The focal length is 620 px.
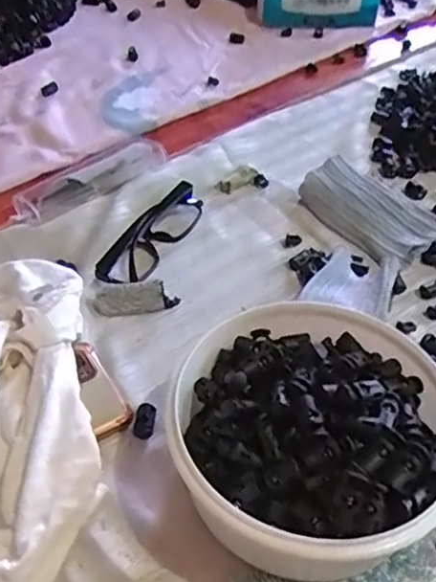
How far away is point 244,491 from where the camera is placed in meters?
0.335

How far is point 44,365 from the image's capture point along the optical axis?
40.4 cm

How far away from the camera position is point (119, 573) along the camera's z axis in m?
0.353

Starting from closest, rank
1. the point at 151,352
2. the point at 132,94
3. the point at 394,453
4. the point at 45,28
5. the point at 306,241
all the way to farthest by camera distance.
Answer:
the point at 394,453 < the point at 151,352 < the point at 306,241 < the point at 132,94 < the point at 45,28

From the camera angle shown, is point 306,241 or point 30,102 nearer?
point 306,241

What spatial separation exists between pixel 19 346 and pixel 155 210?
0.658 feet

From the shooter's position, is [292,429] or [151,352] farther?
[151,352]

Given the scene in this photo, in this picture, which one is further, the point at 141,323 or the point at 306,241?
the point at 306,241

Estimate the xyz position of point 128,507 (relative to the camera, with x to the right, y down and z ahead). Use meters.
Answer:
(-0.056, 0.135, 0.380)

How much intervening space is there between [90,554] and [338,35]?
2.468ft

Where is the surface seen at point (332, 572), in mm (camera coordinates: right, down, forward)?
(63, 157, 347)

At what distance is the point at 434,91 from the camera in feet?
2.297

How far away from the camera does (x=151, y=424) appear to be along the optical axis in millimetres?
421

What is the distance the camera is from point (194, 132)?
27.94 inches

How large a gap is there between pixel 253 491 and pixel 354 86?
1.932 ft

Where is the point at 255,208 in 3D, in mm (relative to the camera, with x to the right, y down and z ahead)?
(36, -79, 601)

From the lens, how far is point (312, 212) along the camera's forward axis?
572 mm

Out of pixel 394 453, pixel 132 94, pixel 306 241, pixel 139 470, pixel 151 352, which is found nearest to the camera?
pixel 394 453

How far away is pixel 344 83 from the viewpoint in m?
0.784

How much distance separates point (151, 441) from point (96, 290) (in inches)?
5.80

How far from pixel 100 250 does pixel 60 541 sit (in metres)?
0.252

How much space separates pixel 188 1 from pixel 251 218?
58.4 cm

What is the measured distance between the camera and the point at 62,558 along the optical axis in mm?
339
